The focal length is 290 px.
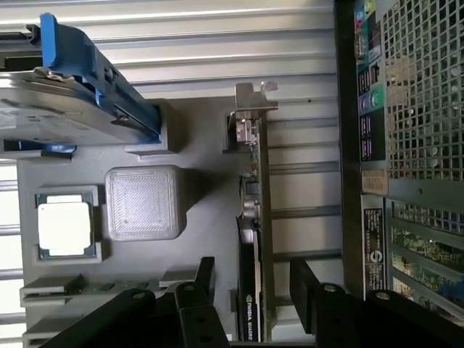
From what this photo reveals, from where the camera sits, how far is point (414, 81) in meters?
0.165

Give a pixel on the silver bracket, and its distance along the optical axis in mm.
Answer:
(254, 102), 132 mm

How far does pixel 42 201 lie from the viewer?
23.3 centimetres

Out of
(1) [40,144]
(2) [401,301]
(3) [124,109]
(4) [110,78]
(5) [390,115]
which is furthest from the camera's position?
(1) [40,144]

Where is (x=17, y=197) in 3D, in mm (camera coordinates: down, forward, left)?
(19, 252, 191)

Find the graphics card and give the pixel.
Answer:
(255,218)

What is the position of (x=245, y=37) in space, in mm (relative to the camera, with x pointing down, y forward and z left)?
(-124, 252, -12)

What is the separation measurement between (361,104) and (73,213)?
0.249 meters

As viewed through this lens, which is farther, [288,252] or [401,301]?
[288,252]

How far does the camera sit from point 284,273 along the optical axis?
25.5cm

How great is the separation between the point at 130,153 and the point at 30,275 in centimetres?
13.7

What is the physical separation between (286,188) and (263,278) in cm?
9.9

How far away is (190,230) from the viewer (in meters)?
0.245

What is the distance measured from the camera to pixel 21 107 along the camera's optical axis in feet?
0.409

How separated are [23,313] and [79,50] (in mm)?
267

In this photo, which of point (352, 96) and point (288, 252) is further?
point (288, 252)

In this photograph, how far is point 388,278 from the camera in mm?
235

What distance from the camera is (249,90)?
13.2cm

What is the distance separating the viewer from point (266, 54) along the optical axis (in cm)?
25.2
